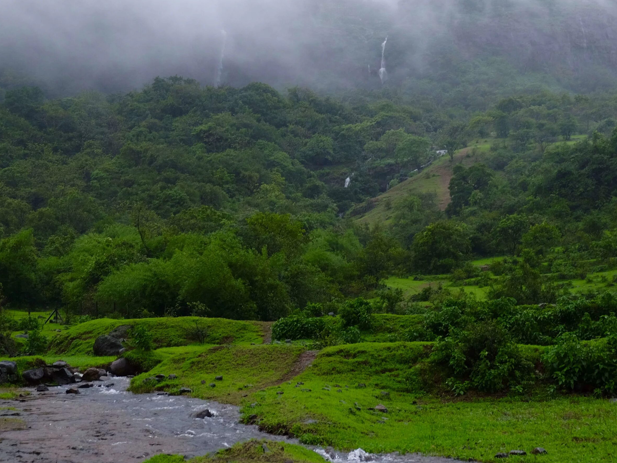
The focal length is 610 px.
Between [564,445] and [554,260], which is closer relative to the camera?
[564,445]

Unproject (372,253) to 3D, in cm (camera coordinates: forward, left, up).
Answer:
(5444, -562, -195)

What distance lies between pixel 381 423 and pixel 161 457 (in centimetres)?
557

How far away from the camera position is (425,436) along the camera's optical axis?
44.3 ft

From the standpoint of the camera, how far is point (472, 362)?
18.7 meters

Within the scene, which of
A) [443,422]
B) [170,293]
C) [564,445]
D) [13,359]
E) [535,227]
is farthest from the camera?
[535,227]

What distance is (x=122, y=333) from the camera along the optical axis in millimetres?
30113

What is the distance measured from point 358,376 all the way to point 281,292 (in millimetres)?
17543

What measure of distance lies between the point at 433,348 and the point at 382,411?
169 inches

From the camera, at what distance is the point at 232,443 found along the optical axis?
13.7 m

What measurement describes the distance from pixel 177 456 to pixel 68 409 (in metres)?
7.91

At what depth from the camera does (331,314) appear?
3106cm

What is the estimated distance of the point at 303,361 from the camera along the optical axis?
22.2 metres

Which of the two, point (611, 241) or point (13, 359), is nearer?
point (13, 359)

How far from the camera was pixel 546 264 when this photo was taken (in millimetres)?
49416

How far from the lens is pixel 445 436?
44.0ft

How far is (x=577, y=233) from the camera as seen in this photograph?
56.1 m

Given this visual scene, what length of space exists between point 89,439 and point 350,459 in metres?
6.35

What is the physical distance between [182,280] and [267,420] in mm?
21399

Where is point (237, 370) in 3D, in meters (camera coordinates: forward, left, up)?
(22.37, 2.59, -5.07)

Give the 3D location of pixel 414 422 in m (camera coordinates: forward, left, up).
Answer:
(15.15, -2.57, -4.65)

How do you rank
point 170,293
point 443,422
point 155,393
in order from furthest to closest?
point 170,293 → point 155,393 → point 443,422
